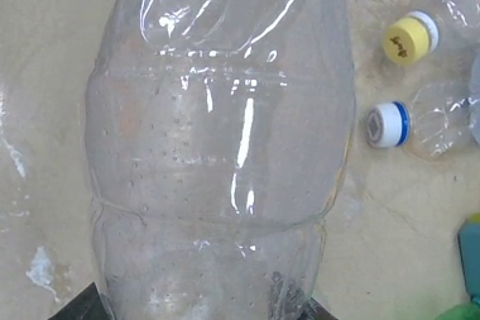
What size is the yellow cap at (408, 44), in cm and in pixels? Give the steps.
Actual span ≈ 2.9 cm
Endpoints: (395, 22), (417, 59)
Apparent span = √((417 - 395)² + (59 - 22)²) = 43 px
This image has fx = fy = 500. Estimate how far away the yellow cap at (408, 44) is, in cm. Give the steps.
Distance = focal length · actual span / apparent span = 500 · 2.9 / 43 = 33.7 cm
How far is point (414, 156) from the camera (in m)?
0.365
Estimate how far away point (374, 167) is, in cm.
35.7
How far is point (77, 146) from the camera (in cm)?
31.7
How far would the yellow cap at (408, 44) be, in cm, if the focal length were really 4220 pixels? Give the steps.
Distance = focal length · actual span / apparent span = 4220 · 2.9 / 43 = 284.6 cm
